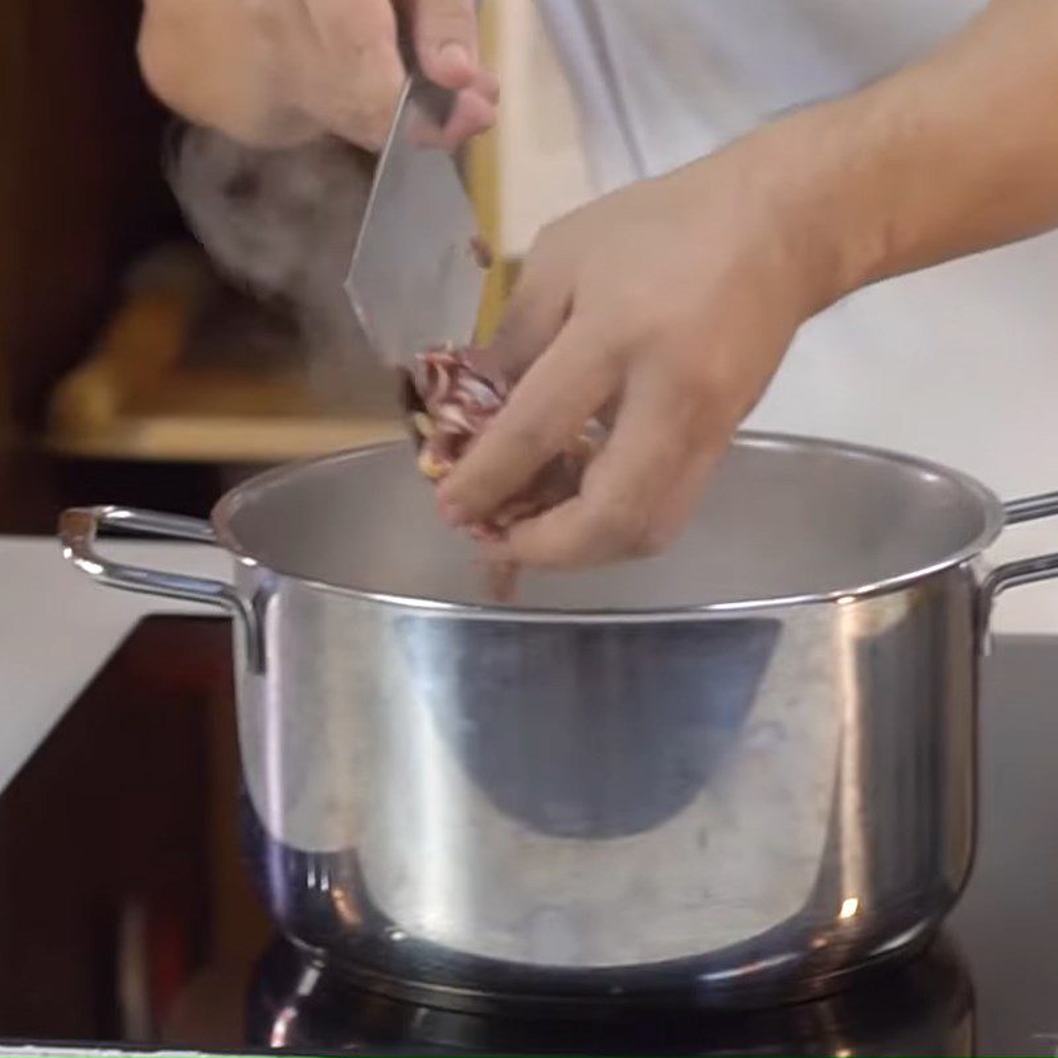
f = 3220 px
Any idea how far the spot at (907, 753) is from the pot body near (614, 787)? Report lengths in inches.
I'd say 4.1 in.
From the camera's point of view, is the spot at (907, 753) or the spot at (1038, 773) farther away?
The more distant is the spot at (1038, 773).
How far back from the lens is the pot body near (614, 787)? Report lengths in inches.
The camera is 40.3 in from the pot body near (614, 787).
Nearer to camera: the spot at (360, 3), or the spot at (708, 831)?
The spot at (708, 831) is nearer the lens.
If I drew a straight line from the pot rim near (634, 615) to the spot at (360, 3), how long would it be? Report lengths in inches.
Approximately 13.2 in.
